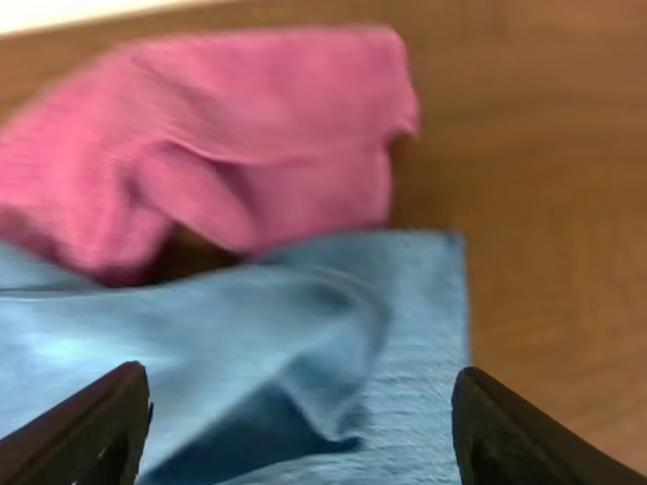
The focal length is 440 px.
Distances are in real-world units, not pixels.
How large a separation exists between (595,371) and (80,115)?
27.9cm

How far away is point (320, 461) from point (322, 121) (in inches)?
6.41

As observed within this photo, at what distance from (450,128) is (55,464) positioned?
23.3cm

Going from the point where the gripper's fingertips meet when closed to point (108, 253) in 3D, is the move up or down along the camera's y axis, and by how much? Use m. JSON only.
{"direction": "up", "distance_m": 0.029}

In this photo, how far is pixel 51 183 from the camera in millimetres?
201

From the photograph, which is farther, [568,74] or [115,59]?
[568,74]

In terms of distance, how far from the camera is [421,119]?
244mm

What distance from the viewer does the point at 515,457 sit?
0.065 meters

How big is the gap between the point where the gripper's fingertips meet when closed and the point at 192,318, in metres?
0.100

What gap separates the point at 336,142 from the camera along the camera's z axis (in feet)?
0.730

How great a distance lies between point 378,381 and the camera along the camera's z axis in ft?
0.678

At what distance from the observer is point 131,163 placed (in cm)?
17.5

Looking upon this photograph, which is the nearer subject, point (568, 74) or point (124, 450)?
point (124, 450)

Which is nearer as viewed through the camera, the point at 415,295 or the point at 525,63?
the point at 415,295

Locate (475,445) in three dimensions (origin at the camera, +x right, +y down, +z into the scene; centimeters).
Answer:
(2.7, 3.6, 7.9)

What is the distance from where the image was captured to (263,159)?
0.685 ft

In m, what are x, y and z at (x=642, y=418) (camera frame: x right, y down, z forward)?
(0.149, 0.082, 0.212)

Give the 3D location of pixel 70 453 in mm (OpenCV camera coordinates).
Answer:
(-38, 32, 63)

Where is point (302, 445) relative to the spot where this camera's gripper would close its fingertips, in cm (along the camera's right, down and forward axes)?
(-0.4, 5.6, 9.9)

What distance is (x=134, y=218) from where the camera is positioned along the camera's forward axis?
19.1 cm

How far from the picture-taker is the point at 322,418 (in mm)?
197

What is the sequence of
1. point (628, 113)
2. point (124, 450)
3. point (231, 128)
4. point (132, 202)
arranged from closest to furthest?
point (124, 450) < point (132, 202) < point (231, 128) < point (628, 113)

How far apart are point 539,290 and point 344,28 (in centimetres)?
17.2

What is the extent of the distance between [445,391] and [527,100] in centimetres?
16.5

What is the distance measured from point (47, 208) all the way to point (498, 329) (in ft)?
0.736

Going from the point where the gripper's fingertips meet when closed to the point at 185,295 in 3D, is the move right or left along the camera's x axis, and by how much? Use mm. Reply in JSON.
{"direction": "left", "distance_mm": 53}

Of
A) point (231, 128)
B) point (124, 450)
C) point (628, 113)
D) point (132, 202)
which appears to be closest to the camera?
point (124, 450)
